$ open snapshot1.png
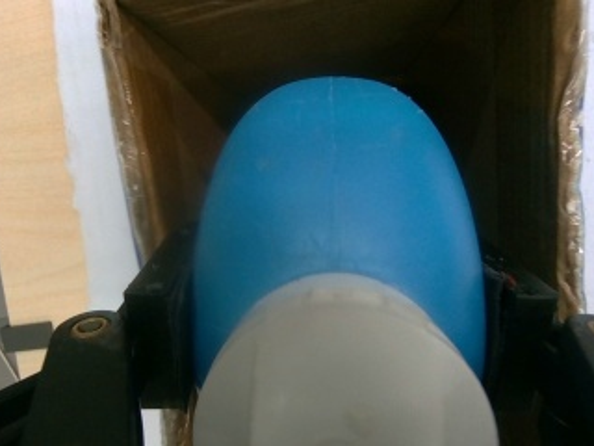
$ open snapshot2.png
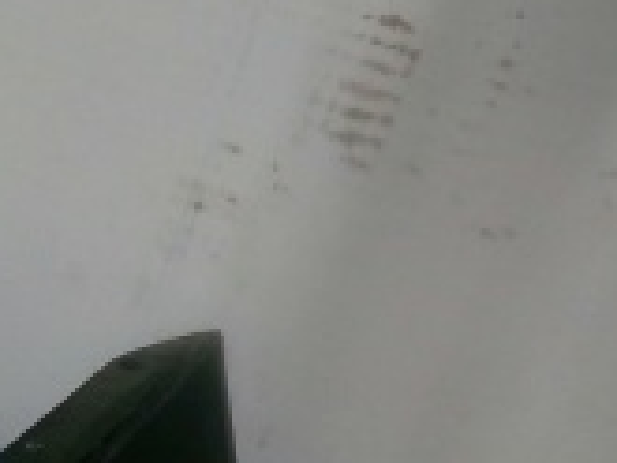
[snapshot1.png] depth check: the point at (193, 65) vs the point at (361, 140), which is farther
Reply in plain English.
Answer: Comparing how far the point at (193, 65) and the point at (361, 140) are from the camera, the farther is the point at (193, 65).
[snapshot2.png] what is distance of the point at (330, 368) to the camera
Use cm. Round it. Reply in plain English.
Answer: From the lens, the point at (330, 368) is about 38 centimetres away.
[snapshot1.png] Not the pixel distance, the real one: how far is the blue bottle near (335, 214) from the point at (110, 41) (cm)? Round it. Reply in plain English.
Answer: Straight-line distance, the blue bottle near (335, 214) to the point at (110, 41): 6 centimetres.
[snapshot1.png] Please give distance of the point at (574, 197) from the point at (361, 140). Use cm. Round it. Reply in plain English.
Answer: A straight line from the point at (574, 197) to the point at (361, 140) would be 5 centimetres long.
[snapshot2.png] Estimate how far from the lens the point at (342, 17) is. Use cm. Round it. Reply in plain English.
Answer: Along the camera's viewing axis, the point at (342, 17) is 39 centimetres out.
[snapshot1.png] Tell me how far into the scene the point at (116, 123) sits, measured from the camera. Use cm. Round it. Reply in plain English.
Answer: The estimated depth of the point at (116, 123) from the camera is 9 centimetres.
